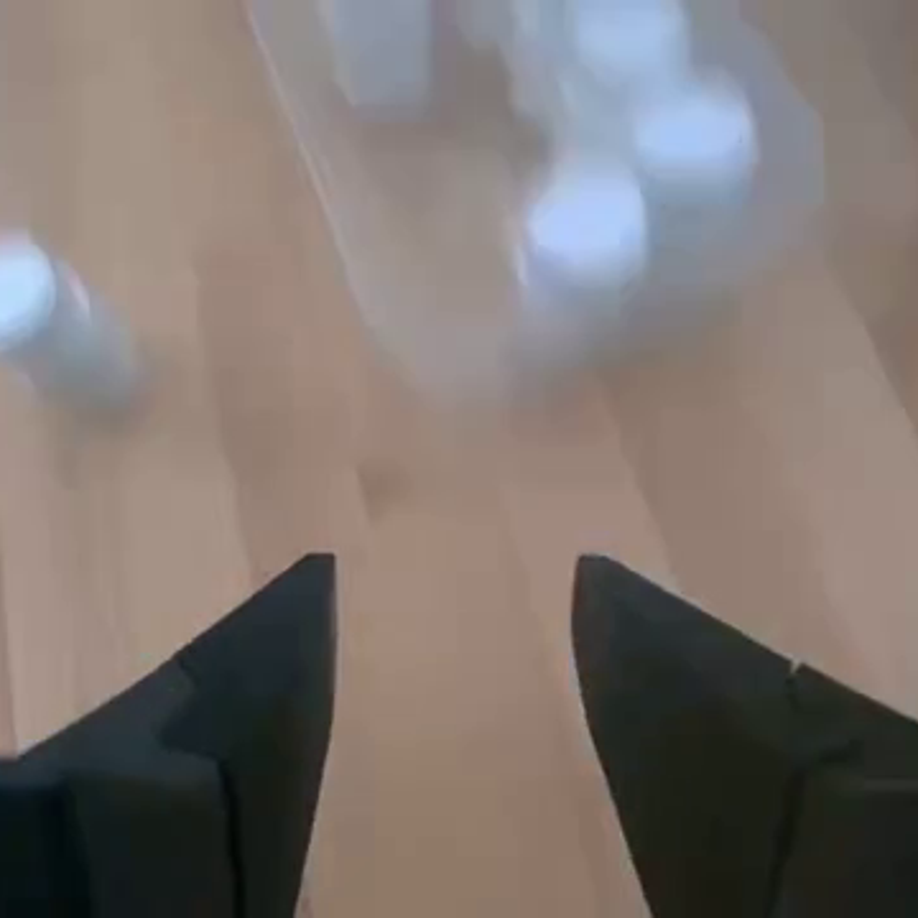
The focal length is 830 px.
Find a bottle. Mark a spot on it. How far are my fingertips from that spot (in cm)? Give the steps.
Where the fingertips would meet: at (454, 600), depth ≈ 10.9 cm
Bottle: at (31, 320), depth ≈ 26.1 cm
Forward = object depth − fingertip depth = 26.1 − 10.9 = 15.2 cm
Right of the fingertips ≈ -11.9 cm
Down from the fingertips ≈ -6.3 cm
Distance = √(forward² + right² + down²) = √(15.2² + (-11.9)² + (-6.3)²) = 20.3 cm
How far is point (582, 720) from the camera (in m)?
0.264
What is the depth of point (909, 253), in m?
0.297
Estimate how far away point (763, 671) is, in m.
0.071
